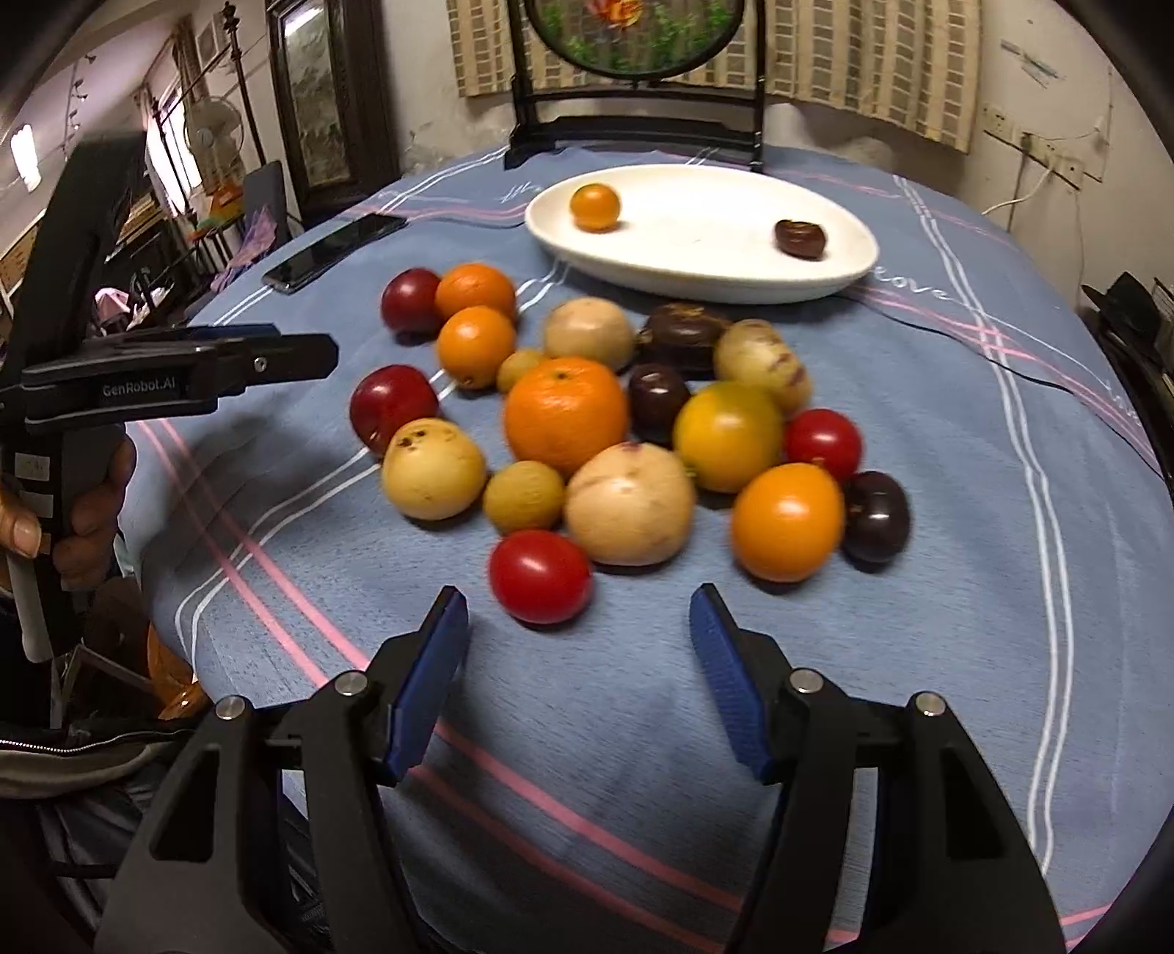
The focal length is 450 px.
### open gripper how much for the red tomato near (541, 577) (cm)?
about 2.9 centimeters

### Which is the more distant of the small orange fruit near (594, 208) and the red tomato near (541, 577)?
the small orange fruit

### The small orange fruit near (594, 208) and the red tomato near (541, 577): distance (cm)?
about 28.6 centimeters

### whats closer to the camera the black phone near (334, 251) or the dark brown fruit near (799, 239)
the dark brown fruit

